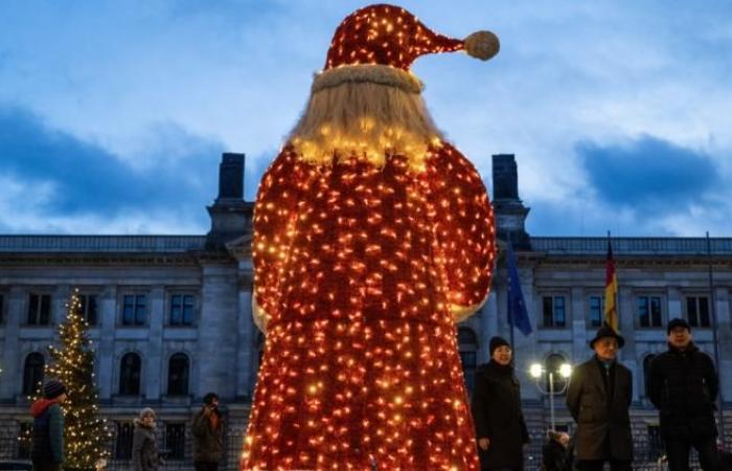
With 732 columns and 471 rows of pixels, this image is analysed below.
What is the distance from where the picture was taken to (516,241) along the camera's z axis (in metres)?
44.1

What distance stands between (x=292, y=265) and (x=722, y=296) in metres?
40.3

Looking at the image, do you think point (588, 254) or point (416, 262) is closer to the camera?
point (416, 262)

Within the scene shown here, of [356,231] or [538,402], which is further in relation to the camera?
[538,402]

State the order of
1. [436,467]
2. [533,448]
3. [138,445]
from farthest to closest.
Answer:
[533,448] → [138,445] → [436,467]

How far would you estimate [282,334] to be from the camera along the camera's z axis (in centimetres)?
698

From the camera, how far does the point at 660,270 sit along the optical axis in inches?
1754

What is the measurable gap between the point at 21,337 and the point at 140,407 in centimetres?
624

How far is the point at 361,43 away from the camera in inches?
306

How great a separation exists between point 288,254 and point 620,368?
9.82 feet

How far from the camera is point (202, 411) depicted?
13570 mm

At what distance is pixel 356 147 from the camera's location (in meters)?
7.29

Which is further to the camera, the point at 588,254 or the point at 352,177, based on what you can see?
the point at 588,254

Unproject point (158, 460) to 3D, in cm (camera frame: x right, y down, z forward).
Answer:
(-287, 310, 1415)

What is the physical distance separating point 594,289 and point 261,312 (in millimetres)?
38250

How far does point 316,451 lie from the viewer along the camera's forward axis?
6.54 meters

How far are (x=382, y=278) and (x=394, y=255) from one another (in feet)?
0.63

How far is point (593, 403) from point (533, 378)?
34566 millimetres

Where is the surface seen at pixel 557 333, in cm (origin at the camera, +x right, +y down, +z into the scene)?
(825, 420, 4403)

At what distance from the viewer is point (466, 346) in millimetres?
43469

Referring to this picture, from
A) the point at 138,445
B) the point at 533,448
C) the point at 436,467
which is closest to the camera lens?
the point at 436,467

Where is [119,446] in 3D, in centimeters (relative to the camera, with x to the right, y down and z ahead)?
(-1015, 868, 4219)

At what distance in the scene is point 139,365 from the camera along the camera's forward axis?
4422cm
